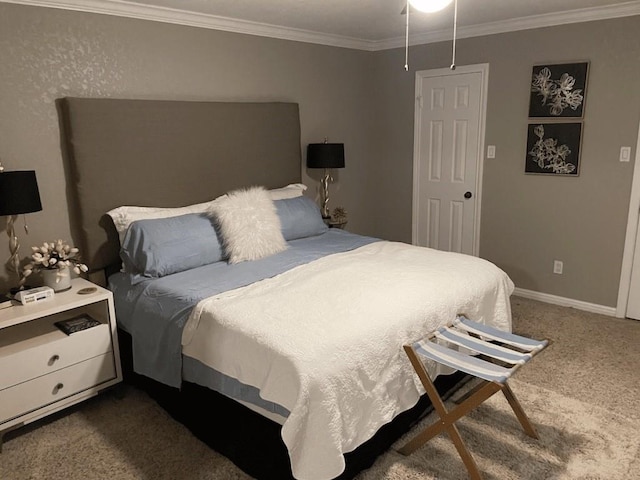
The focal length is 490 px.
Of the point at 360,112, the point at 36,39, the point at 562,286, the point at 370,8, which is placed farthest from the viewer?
the point at 360,112

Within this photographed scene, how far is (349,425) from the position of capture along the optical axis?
6.36 feet

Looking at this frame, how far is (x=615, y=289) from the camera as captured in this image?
149 inches

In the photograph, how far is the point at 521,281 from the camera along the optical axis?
14.0 feet

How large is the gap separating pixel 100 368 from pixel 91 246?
768 millimetres

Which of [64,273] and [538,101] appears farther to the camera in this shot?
[538,101]

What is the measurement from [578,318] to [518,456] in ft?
6.23

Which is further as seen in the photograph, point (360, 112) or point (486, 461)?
point (360, 112)

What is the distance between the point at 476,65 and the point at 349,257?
222cm

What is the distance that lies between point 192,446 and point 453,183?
322 centimetres

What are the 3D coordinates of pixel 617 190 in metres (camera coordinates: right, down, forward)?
(2.21, -0.37, 3.64)

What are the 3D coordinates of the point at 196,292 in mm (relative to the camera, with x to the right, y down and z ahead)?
(-638, 271, 2531)

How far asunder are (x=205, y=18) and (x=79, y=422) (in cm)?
269

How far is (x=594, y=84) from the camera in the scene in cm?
362

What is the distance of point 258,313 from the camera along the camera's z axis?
2.22 meters

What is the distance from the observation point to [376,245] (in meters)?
3.42

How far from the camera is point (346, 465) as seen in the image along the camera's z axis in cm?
207

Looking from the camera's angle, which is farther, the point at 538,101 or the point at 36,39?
the point at 538,101

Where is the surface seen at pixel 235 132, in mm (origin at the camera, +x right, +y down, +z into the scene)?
(-633, -805, 3670)

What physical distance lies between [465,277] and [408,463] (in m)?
1.03

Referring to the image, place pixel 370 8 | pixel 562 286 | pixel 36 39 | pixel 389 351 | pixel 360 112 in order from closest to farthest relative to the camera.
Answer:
pixel 389 351 → pixel 36 39 → pixel 370 8 → pixel 562 286 → pixel 360 112

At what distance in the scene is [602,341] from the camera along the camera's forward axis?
3389 millimetres

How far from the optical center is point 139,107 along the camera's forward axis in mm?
3125
